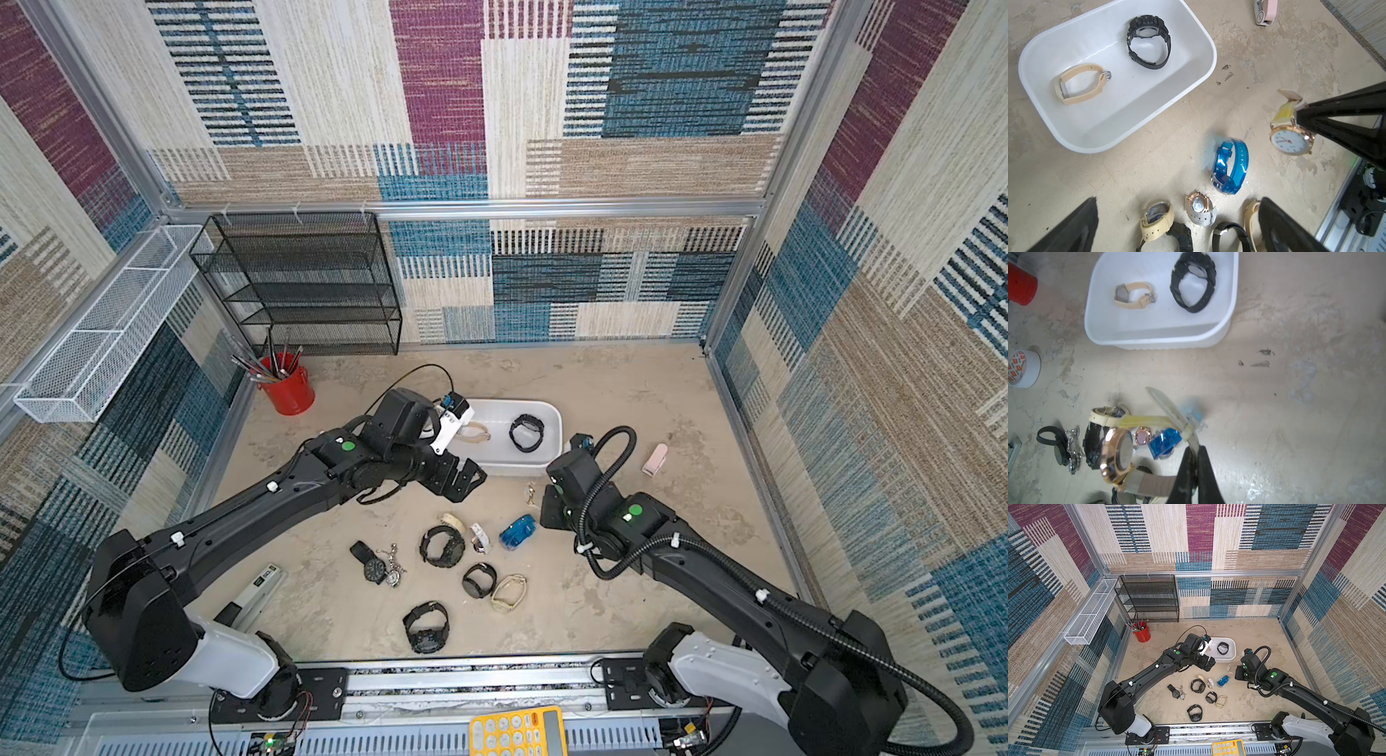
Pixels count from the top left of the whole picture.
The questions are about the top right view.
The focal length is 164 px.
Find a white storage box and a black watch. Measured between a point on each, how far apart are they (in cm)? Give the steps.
White storage box: at (1115, 111), depth ≈ 26.1 cm
Black watch: at (1149, 42), depth ≈ 29.9 cm
Offset in the image plane ≈ 12.6 cm
Depth offset = 29.9 − 26.1 = 3.8 cm
Straight-line distance = √(offset in the image plane² + depth offset²) = √(12.6² + 3.8²) = 13.2 cm
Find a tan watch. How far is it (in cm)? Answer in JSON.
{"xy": [1080, 84], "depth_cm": 25.9}
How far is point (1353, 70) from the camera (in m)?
0.382
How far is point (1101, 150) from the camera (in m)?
0.185
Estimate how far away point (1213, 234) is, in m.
0.238
